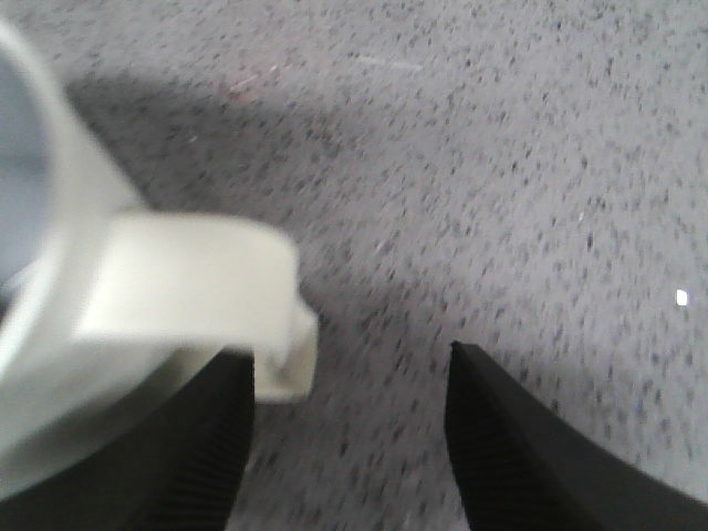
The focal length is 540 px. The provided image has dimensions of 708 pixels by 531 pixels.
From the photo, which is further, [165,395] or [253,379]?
[165,395]

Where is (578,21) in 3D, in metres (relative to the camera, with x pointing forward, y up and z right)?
(0.202, 0.085, 0.084)

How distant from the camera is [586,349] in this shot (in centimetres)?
15.8

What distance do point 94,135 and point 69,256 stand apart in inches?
5.34

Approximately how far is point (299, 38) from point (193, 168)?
2.53 inches

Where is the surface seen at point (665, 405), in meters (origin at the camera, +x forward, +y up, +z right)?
(0.152, -0.042, 0.087)

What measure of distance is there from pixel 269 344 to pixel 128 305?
2.1cm

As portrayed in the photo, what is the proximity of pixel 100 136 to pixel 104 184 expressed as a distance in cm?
12.1

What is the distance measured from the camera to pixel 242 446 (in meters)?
0.095

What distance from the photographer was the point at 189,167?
183 millimetres

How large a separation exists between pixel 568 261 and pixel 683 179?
0.049 m

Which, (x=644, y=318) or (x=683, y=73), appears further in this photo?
(x=683, y=73)

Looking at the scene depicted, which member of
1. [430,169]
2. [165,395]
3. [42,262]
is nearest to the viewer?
[42,262]

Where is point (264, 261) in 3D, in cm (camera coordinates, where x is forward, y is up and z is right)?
(8.5, -0.1, -1.3)

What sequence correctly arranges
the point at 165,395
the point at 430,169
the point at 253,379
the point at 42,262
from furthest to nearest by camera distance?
the point at 430,169 → the point at 165,395 → the point at 253,379 → the point at 42,262

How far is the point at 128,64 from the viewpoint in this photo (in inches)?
7.90

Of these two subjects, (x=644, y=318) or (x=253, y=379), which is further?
(x=644, y=318)

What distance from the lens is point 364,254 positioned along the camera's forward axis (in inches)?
6.71

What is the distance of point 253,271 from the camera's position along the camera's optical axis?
0.083 m

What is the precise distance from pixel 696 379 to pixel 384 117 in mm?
124

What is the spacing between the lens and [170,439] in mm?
80

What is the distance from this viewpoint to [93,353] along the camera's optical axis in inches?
3.27

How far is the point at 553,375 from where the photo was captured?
156mm
